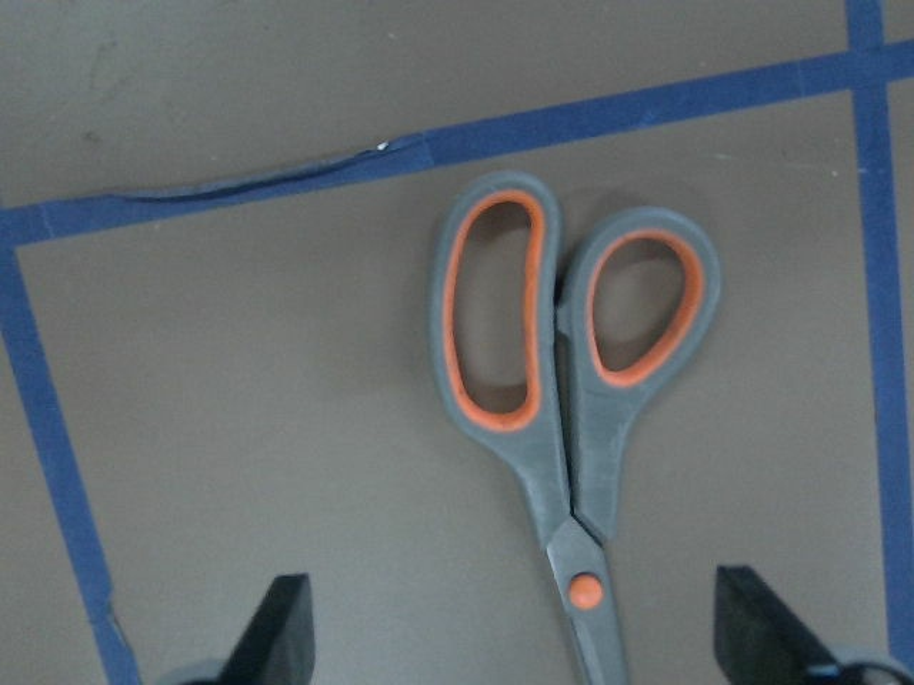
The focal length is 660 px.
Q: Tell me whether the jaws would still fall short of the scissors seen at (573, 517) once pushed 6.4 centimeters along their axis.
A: no
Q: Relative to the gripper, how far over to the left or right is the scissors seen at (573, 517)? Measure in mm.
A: right 21
